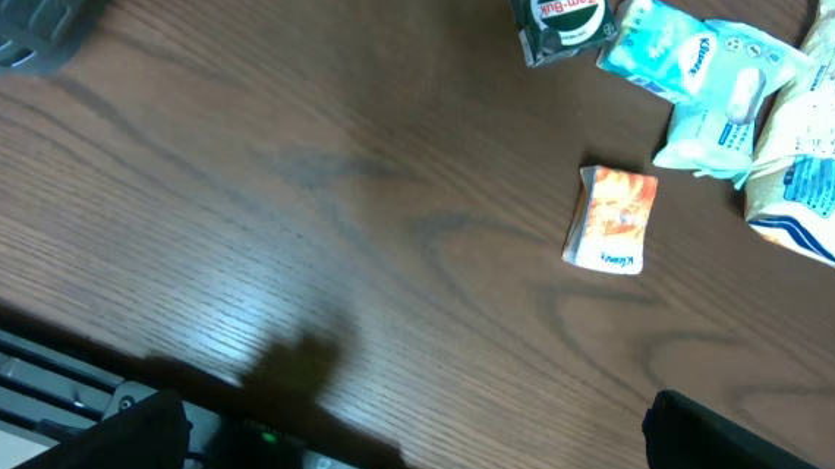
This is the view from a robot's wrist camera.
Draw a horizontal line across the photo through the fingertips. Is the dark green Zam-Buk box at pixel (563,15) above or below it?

above

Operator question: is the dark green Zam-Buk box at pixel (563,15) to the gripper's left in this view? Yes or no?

no

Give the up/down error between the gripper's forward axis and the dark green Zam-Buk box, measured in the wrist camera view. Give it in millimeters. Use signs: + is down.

-75

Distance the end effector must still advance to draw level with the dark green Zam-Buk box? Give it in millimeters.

297

